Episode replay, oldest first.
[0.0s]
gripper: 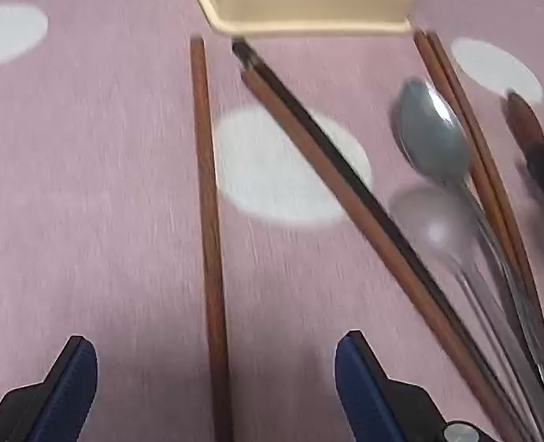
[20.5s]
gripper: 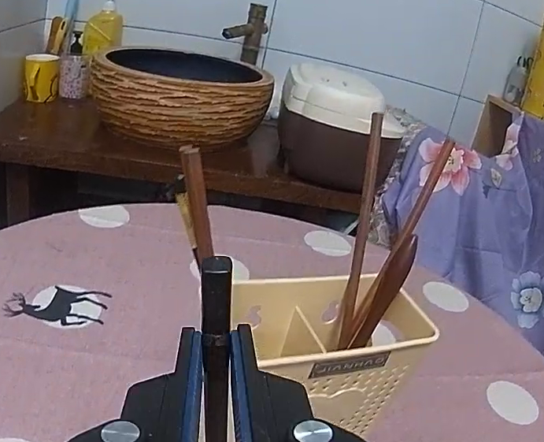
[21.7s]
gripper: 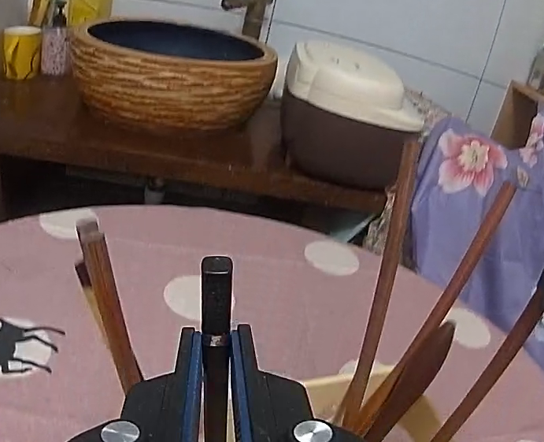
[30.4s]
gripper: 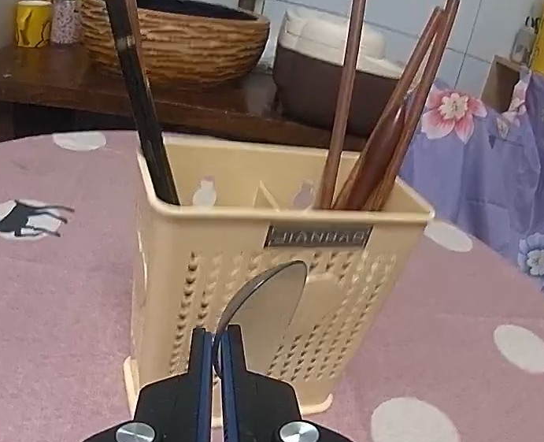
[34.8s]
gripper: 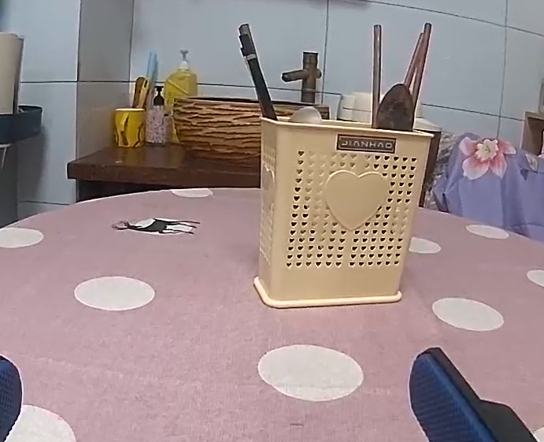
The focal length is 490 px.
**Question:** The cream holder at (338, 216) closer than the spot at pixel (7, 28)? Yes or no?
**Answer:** yes

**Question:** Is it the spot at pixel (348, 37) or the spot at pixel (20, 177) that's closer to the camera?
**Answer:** the spot at pixel (20, 177)

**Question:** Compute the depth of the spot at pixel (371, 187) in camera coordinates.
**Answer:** 39.6 cm

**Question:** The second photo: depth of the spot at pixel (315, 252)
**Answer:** 67.2 cm

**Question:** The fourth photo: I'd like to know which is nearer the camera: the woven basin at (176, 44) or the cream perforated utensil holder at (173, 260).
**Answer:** the cream perforated utensil holder

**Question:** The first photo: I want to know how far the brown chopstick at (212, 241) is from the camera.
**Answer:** 17.3 cm

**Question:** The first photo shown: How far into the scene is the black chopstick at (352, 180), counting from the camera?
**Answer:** 19.6 cm

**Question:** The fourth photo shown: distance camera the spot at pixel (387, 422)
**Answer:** 31.0 cm

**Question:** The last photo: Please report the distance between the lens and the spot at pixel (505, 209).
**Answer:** 97.0 cm

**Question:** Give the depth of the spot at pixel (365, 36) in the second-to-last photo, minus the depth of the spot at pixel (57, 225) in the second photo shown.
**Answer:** 18.4 cm

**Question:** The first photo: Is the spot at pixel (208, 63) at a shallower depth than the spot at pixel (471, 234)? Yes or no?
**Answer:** no

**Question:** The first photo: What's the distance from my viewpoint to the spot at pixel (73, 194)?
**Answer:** 17.4 cm

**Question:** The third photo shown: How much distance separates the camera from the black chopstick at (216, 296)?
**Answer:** 12.6 cm

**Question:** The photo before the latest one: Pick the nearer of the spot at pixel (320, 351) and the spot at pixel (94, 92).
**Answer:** the spot at pixel (320, 351)

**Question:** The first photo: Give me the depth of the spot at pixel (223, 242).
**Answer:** 17.3 cm

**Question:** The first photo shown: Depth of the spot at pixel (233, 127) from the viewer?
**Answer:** 21.0 cm

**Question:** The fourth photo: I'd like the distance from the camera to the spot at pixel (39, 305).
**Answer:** 32.2 cm

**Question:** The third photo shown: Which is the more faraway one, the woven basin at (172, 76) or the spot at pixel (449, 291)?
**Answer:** the woven basin at (172, 76)

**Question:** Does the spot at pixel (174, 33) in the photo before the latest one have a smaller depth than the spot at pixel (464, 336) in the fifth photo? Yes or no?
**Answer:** no

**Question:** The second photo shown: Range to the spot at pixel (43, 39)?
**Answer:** 110.1 cm

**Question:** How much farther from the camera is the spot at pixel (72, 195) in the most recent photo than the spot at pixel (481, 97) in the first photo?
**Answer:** 83.3 cm

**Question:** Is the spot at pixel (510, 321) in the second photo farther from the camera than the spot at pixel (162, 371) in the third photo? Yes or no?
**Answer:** yes

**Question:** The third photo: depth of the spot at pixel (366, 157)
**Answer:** 74.9 cm

